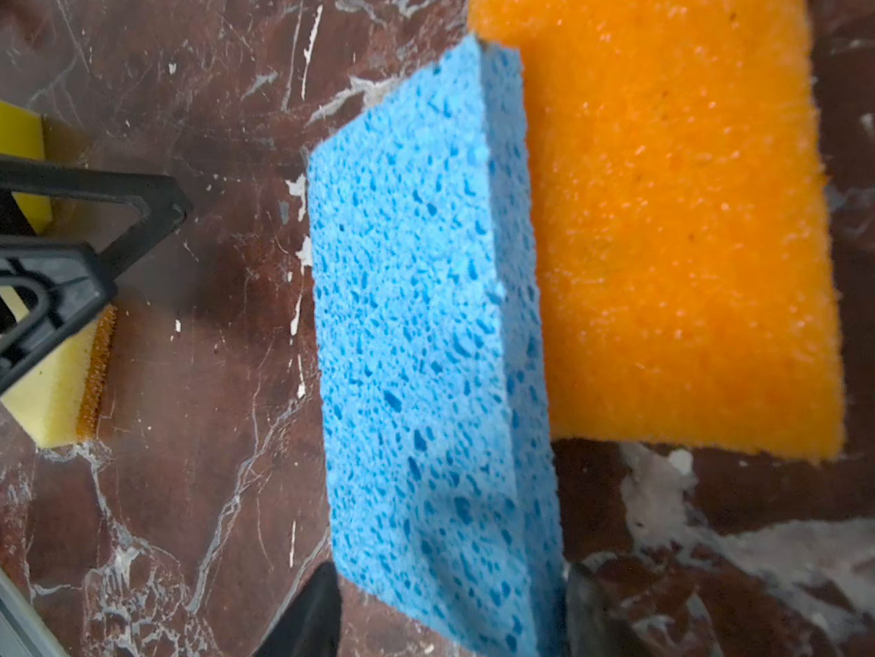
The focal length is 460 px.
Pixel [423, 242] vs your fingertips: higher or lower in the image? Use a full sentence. In the image, pixel [423, 242] appears higher than the fingertips.
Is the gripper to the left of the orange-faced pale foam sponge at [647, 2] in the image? Yep
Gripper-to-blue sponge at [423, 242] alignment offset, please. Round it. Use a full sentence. To aim the arm at the blue sponge at [423, 242], jog it 0 cm to the left and 6 cm up.
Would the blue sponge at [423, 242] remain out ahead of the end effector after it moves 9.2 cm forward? Nope
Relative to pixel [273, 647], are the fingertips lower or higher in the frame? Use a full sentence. The fingertips are higher in the frame.
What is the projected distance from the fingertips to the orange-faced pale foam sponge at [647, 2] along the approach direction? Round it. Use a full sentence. Along the gripper's pointing direction, the orange-faced pale foam sponge at [647, 2] lies ahead of the fingertips by 5 cm.
